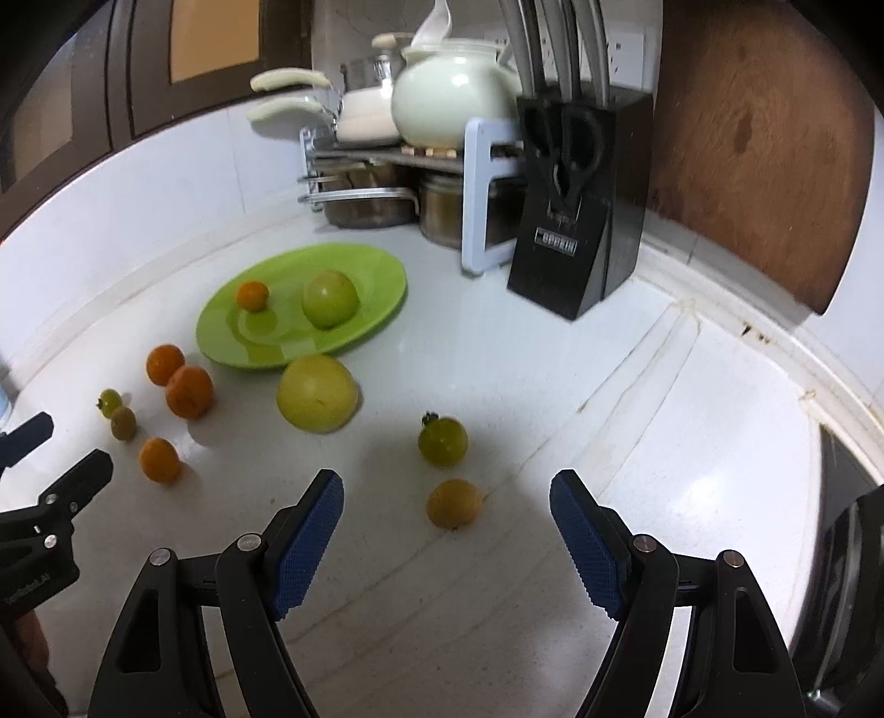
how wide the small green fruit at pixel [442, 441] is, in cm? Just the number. 2.8
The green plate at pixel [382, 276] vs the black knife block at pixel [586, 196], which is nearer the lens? black knife block
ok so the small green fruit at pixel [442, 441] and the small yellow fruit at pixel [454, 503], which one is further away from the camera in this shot small green fruit
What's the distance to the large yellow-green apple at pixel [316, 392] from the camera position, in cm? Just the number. 18.4
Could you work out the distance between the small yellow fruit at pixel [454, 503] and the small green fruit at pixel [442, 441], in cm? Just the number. 3.7
